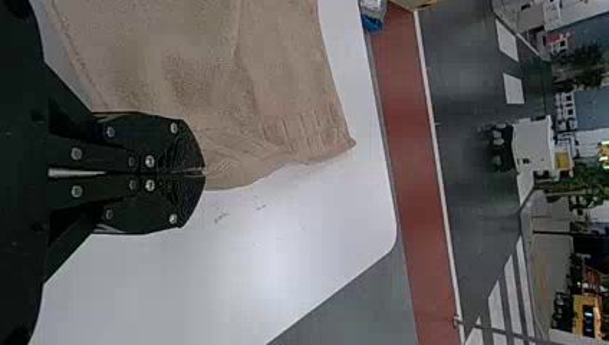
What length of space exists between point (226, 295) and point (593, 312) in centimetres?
852.9

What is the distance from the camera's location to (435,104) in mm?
2969

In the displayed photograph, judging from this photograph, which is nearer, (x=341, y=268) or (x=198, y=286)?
(x=198, y=286)

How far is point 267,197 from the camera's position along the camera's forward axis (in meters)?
0.33

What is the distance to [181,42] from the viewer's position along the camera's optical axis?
27.3cm

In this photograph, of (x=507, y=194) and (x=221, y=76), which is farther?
(x=507, y=194)

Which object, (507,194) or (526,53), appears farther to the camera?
(526,53)

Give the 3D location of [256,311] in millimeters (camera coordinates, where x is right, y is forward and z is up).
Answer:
(-53, 310, -140)

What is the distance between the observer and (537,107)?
825.0 cm

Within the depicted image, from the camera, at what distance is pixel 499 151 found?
4.36m

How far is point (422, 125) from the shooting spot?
8.829 feet

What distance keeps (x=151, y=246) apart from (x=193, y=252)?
36 millimetres

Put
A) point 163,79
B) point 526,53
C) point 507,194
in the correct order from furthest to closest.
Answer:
point 526,53 > point 507,194 > point 163,79

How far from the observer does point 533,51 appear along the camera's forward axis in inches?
341.69

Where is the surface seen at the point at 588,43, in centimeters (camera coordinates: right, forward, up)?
(890.7, 989.5, 406.6)

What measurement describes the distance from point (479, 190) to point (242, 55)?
408.1cm

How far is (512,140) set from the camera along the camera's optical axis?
420.7cm

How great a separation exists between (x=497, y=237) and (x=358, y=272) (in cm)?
456.5

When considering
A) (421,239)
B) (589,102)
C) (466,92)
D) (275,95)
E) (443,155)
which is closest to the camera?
(275,95)

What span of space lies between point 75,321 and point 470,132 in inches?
162.86

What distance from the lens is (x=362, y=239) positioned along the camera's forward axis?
45.5cm

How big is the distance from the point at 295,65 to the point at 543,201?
818.6 cm

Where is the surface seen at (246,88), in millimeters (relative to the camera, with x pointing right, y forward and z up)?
(-64, 315, 84)
